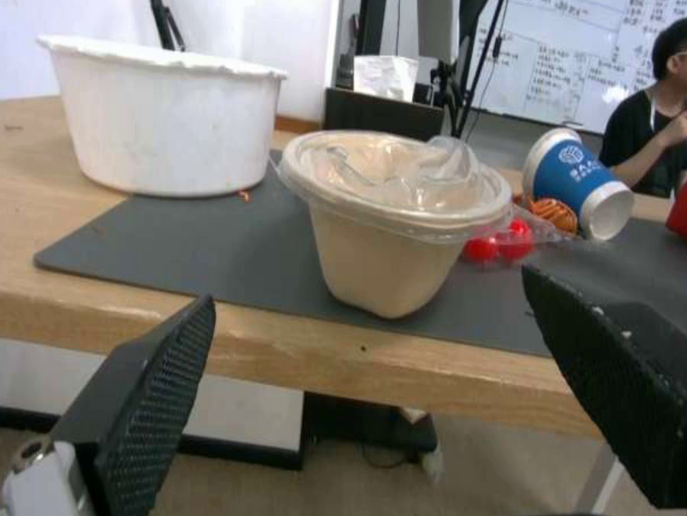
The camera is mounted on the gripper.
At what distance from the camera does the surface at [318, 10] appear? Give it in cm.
Estimated at 71.4 cm.
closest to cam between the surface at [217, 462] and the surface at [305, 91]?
The surface at [305, 91] is nearer the lens.
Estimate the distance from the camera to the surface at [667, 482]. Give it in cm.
Close to 7.1 cm.
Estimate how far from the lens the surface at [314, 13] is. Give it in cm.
Depth: 71.5 cm.
